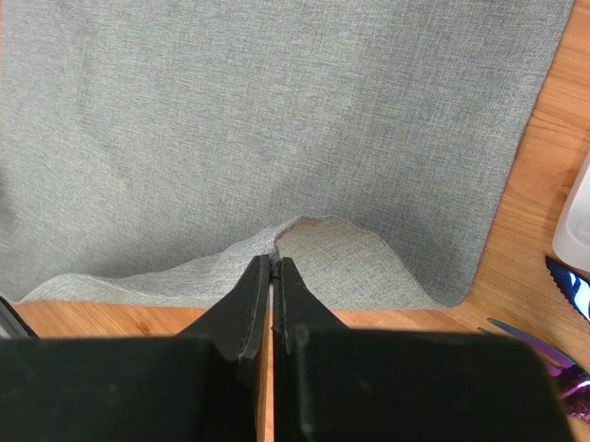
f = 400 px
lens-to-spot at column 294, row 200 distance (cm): 26.1
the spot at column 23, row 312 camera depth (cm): 43.4
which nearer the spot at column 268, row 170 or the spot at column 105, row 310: spot at column 268, row 170
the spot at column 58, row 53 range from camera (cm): 36.1
